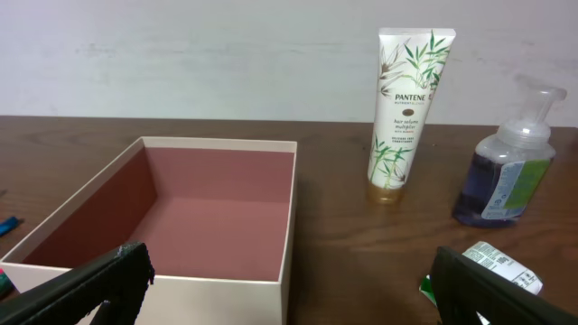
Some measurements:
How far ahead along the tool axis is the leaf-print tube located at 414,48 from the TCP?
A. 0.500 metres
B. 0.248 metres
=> B
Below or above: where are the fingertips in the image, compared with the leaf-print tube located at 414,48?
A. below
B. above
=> A
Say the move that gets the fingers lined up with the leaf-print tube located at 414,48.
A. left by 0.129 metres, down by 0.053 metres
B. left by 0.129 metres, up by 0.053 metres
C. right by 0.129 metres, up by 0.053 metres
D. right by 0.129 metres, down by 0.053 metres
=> C
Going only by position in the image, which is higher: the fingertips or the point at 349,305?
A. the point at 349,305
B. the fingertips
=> B
